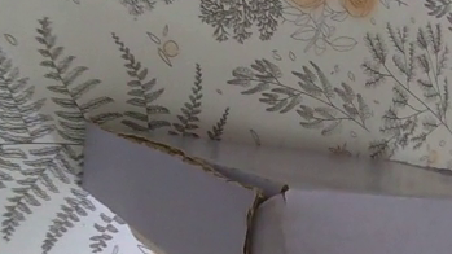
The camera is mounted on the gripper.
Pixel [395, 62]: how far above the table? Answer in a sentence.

It's 0 mm up.

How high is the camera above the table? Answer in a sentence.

It's 224 mm up.

